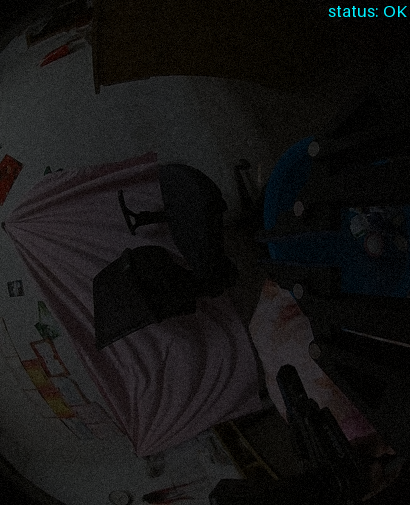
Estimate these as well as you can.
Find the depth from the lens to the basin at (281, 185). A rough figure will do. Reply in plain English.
About 11 in from the camera.
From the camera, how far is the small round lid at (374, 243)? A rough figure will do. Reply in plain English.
The small round lid at (374, 243) sits about 13 in away.
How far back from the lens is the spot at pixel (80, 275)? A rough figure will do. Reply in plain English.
It's roughly 34 in from the lens.
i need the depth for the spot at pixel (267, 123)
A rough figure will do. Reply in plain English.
Somewhere near 29 in.
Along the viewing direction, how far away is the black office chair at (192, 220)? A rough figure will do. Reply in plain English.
The depth is 21 in.
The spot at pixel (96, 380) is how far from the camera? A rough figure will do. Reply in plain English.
About 32 in.
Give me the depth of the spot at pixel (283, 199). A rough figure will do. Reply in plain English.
I'd estimate 12 in.
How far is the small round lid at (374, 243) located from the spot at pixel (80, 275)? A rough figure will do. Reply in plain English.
About 48 in apart.
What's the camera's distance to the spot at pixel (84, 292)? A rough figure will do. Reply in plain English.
Close to 34 in.
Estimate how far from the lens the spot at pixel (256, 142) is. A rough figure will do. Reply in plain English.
Estimated at 34 in.
